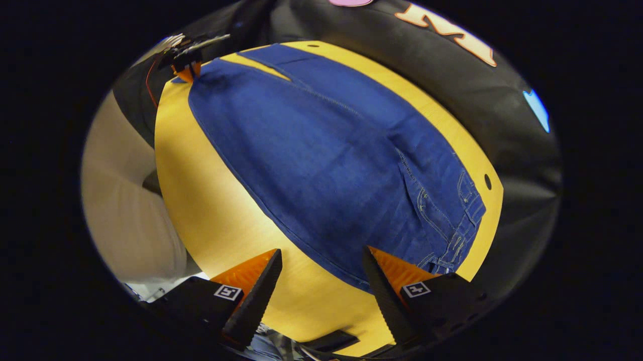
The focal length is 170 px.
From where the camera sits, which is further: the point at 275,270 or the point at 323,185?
the point at 323,185

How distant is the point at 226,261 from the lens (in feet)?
0.463

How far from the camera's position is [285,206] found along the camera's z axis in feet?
0.570

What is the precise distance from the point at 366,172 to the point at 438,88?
54.3 cm

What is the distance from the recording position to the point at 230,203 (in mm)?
167

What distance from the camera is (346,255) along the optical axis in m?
0.162

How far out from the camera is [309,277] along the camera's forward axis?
0.504ft

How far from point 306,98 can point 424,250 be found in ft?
1.067

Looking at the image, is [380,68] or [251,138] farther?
[380,68]

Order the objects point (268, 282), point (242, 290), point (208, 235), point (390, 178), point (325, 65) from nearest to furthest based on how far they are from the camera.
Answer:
point (242, 290), point (268, 282), point (208, 235), point (390, 178), point (325, 65)

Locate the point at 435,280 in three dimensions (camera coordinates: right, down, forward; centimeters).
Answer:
(6.8, 6.5, 6.1)

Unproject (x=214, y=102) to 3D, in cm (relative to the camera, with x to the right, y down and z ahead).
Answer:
(-20.4, -17.8, 21.5)

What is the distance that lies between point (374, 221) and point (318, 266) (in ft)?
0.293

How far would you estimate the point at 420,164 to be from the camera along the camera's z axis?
0.222 metres

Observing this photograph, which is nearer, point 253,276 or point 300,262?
point 253,276

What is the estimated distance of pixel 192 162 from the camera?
17.5 cm

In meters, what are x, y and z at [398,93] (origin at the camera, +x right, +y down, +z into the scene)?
(0.195, -0.266, 0.318)

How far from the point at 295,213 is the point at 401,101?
33.8 cm

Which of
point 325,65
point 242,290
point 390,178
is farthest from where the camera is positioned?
point 325,65

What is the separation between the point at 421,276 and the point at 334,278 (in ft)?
0.366

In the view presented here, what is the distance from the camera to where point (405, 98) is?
31.4 centimetres

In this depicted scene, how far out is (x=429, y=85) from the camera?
380 mm

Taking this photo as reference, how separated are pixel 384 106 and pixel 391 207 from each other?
21.9 centimetres
